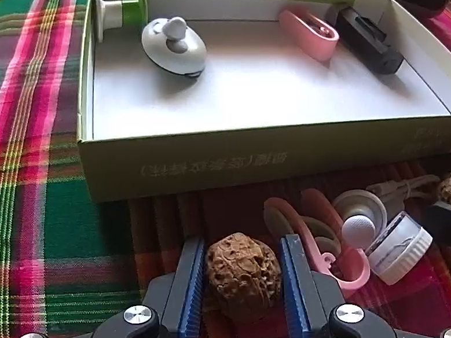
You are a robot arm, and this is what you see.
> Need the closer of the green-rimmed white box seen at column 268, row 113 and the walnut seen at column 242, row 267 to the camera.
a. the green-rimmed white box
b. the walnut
b
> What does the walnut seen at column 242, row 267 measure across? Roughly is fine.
2 cm
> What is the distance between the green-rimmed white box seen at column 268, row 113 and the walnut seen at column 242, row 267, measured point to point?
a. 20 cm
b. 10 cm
b
